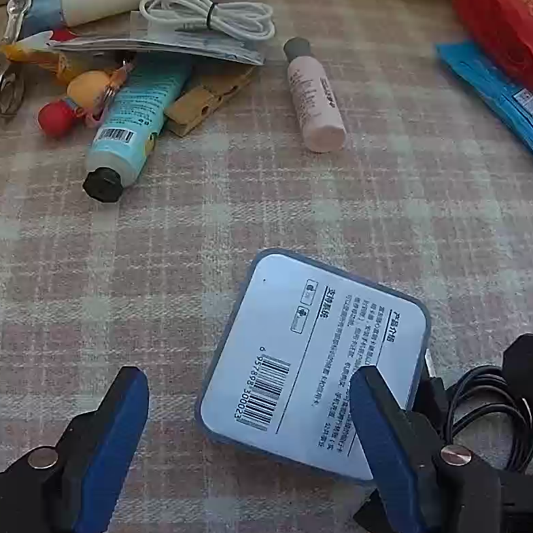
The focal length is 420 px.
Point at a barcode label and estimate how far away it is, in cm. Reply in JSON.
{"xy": [264, 391], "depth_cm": 12.7}
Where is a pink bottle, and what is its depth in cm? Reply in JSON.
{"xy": [315, 99], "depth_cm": 18.1}
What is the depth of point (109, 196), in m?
0.17
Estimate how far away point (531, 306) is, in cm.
16.9
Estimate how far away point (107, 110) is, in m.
0.18
